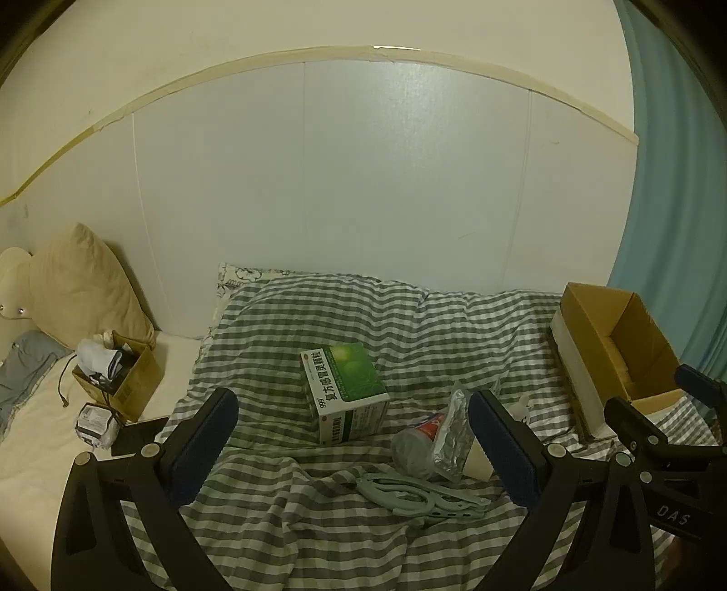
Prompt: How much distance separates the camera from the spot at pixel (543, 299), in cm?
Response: ~43.6 centimeters

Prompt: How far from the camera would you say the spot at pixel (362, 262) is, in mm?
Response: ~506 millimeters

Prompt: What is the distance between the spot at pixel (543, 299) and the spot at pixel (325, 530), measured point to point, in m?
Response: ~0.498 meters

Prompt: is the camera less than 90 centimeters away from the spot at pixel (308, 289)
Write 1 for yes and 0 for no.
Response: 1

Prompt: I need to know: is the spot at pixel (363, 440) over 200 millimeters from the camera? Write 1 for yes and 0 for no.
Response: 1

